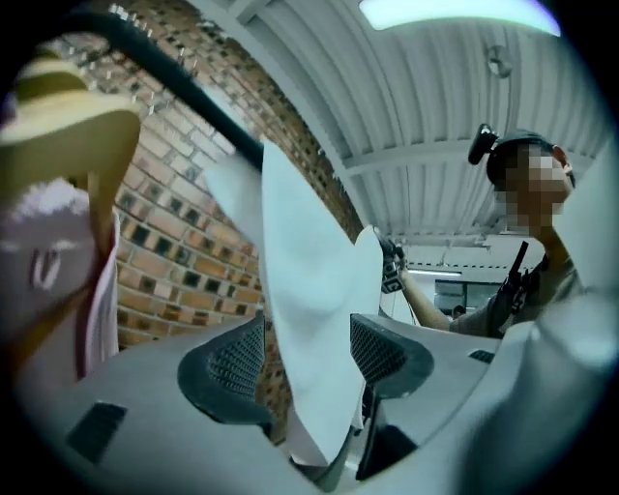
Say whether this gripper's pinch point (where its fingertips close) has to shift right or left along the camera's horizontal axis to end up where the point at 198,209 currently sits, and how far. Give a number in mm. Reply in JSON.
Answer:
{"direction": "left", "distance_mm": 357}

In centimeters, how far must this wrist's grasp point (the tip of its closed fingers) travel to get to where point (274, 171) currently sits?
12.8

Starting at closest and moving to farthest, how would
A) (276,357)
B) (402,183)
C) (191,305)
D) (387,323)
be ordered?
1. (387,323)
2. (191,305)
3. (276,357)
4. (402,183)

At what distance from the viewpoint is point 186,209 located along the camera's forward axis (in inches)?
14.51

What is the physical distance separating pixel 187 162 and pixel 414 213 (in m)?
2.48

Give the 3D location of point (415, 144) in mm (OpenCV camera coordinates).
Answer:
(1018, -961, 1031)

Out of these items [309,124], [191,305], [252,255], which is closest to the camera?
[191,305]

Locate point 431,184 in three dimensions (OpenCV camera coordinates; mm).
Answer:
(1451, -724, 1331)

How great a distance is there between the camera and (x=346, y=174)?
53.89 inches

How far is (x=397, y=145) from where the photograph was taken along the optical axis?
1.13 m

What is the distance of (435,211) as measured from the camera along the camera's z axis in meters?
1.66

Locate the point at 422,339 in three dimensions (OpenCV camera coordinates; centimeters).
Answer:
(4.8, 3.9, 4.5)

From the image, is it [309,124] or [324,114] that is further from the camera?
[324,114]

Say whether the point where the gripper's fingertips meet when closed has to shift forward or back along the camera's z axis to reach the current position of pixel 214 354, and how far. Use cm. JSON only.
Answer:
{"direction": "back", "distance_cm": 6.5}

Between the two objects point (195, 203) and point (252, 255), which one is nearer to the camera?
point (195, 203)

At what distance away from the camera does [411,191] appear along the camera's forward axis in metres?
1.55

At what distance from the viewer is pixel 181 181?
34.7 cm

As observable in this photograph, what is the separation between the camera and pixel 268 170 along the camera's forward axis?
0.12 m

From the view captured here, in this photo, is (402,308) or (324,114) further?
(402,308)

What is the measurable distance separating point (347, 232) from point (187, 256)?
1264mm

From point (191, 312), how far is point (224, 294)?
13.0cm

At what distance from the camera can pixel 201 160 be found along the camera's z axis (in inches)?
15.27

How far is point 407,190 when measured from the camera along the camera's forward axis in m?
1.57

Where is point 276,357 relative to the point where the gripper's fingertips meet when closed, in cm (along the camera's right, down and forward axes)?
(-17.8, 55.1, 56.2)

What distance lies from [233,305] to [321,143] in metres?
1.19

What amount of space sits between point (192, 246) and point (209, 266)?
0.09 metres

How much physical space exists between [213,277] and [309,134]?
1.02 metres
